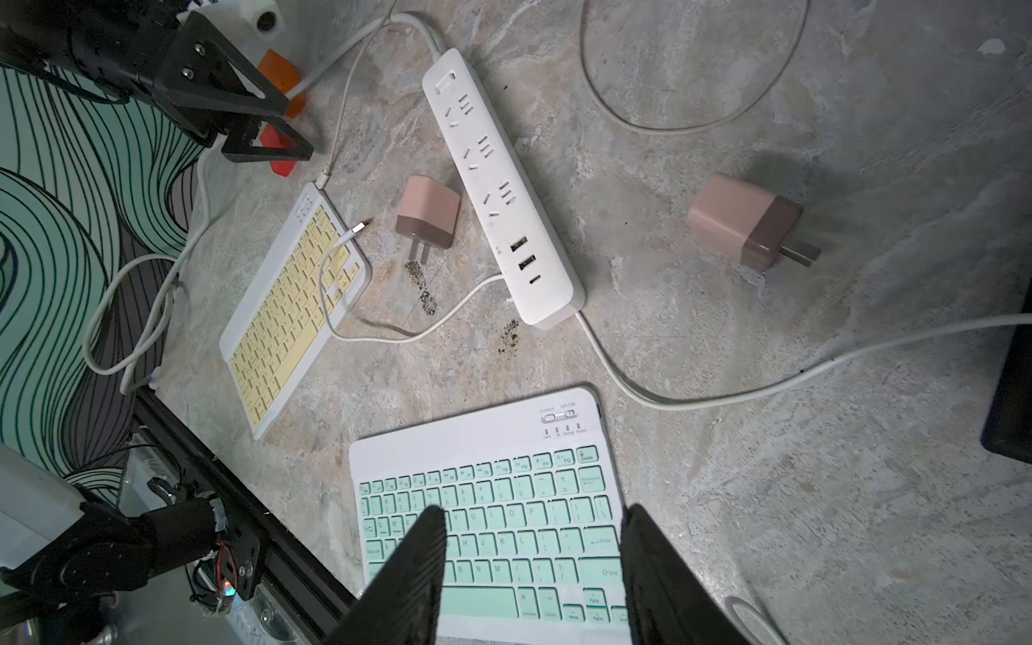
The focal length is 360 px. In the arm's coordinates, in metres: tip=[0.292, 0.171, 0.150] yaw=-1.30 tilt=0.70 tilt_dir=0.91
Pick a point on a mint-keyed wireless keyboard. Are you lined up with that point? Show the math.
Mint-keyed wireless keyboard: at (514, 466)
Where the gripper would land if it went straight down: (635, 423)
Error right in the picture ≈ -0.085 m
Error up in the picture ≈ -0.036 m
Picture right, in the arm's axes = (cos(yaw), sin(yaw)) = (cos(-1.30), sin(-1.30)) = (0.267, -0.964)
Picture up, in the arm's axes = (-sin(yaw), cos(yaw)) = (0.964, 0.267)
Move = error right × picture right + error up × picture up = -0.085 × (0.267, -0.964) + (-0.036) × (0.964, 0.267) = (-0.057, 0.072) m
Target = tip + move = (0.292, 0.171) + (-0.057, 0.072) = (0.235, 0.243) m
Length of the move = √((-0.057)² + 0.072²) = 0.092 m
Lined up (within 0.02 m)? 0.092 ≥ 0.02, so no
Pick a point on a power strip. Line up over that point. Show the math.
Power strip: at (546, 289)
Where the gripper would land if it went straight down: (635, 423)
Error right in the picture ≈ -0.049 m
Error up in the picture ≈ 0.079 m
Picture right, in the arm's axes = (cos(yaw), sin(yaw)) = (cos(-1.30), sin(-1.30)) = (0.267, -0.964)
Picture up, in the arm's axes = (-sin(yaw), cos(yaw)) = (0.964, 0.267)
Move = error right × picture right + error up × picture up = -0.049 × (0.267, -0.964) + 0.079 × (0.964, 0.267) = (0.063, 0.068) m
Target = tip + move = (0.292, 0.171) + (0.063, 0.068) = (0.355, 0.239) m
Length of the move = √(0.063² + 0.068²) = 0.093 m
Lined up before moving (within 0.02 m)? 0.093 ≥ 0.02, so no
